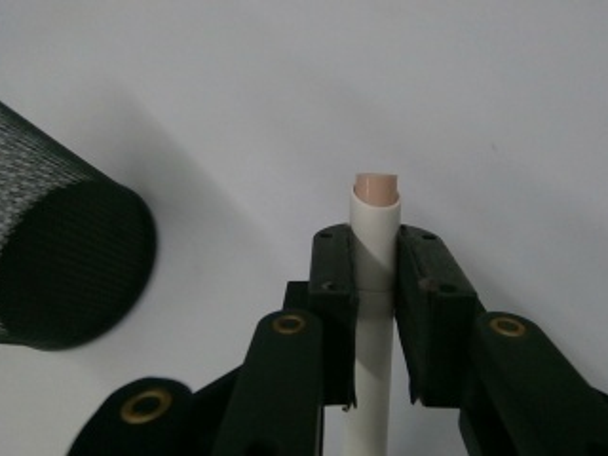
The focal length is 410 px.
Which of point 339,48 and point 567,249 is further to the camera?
point 339,48

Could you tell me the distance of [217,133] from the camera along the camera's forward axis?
0.207m

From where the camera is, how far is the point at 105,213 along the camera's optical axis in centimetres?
17.5

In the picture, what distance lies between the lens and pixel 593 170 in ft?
0.523

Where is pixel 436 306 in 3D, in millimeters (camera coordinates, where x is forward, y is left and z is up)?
(69, -23, -13)

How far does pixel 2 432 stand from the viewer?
18.3 cm

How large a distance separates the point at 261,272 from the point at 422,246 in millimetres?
101

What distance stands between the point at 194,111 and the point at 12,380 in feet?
0.486

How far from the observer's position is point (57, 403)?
0.181 meters

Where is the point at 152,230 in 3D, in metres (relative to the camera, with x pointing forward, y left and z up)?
(0.197, 0.070, -0.001)

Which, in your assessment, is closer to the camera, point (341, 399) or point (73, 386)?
point (341, 399)

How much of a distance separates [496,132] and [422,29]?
0.218 feet

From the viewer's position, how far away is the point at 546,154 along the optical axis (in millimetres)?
166

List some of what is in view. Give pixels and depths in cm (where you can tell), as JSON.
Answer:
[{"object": "pen", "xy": [373, 223], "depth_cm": 9.1}, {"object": "mesh cup", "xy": [23, 257]}]

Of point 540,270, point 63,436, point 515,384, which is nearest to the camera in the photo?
point 515,384

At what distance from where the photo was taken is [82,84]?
0.239 meters

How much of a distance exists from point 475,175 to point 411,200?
29 mm

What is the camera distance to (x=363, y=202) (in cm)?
9.1
